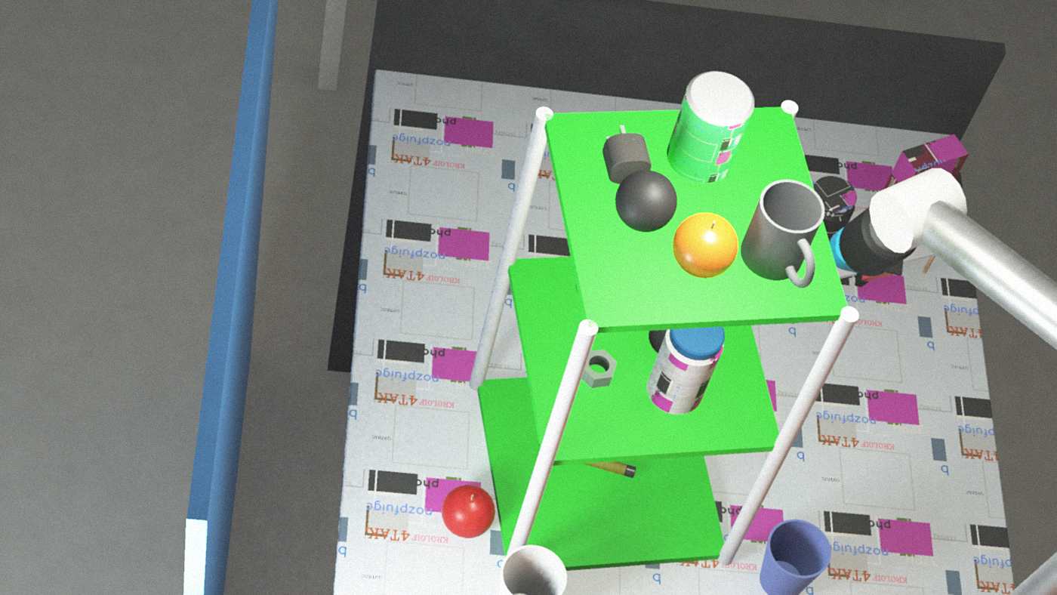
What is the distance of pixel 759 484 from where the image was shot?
96.73 inches

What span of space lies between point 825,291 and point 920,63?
89.8 centimetres

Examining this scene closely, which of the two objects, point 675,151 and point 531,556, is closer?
point 675,151

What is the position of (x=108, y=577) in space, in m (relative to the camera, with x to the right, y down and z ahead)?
(-0.699, 0.466, 3.395)

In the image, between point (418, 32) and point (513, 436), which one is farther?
point (418, 32)

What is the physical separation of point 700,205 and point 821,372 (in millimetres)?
229

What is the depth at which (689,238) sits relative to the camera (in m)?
2.118

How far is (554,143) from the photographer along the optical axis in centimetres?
223.3

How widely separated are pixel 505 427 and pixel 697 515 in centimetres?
27.6

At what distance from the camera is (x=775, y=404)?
2778 millimetres

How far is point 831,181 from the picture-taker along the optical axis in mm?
2781

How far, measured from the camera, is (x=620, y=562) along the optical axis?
2592 millimetres

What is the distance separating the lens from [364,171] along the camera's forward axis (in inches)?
126.06

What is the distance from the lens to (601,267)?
2148 mm

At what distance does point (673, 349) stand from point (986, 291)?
0.354 meters

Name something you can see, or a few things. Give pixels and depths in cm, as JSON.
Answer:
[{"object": "can", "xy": [710, 127], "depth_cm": 215.0}, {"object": "cup", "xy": [793, 557], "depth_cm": 262.6}]

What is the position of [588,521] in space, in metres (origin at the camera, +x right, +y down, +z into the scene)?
(0.077, 0.287, 2.618)

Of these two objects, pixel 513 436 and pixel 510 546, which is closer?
pixel 510 546
